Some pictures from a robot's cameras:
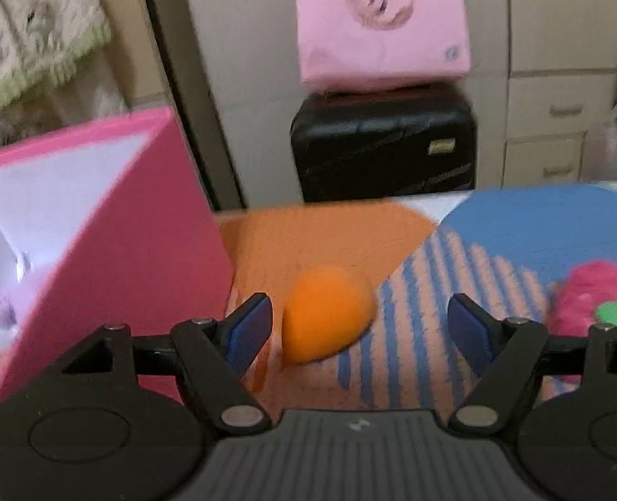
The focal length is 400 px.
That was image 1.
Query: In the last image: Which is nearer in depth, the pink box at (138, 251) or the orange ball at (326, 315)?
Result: the pink box
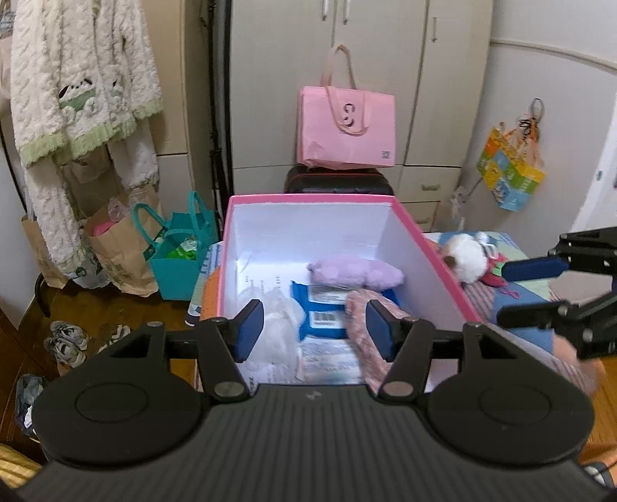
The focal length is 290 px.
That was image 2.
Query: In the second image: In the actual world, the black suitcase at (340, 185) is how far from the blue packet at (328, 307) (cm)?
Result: 65.0 centimeters
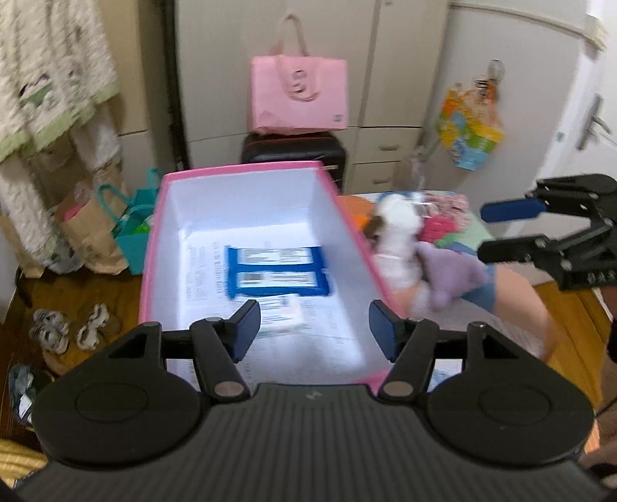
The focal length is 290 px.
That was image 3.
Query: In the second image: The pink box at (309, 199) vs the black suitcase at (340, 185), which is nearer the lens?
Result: the pink box
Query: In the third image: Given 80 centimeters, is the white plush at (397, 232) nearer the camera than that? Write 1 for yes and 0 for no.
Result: 1
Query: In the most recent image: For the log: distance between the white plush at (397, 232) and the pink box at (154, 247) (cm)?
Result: 30.3 centimeters
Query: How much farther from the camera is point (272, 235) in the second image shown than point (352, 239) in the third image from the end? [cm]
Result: 11.2 centimeters
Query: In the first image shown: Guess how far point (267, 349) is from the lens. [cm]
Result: 20.1 centimeters
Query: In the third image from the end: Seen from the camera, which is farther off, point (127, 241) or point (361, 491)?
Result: point (127, 241)
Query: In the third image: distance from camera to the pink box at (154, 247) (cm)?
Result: 25.2 centimeters
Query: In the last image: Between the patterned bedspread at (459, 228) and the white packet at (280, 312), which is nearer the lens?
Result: the white packet
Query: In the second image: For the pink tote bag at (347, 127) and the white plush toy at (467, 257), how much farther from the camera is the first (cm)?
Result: 52.2 centimeters
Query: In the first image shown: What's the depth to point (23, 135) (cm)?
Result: 102.2 centimeters
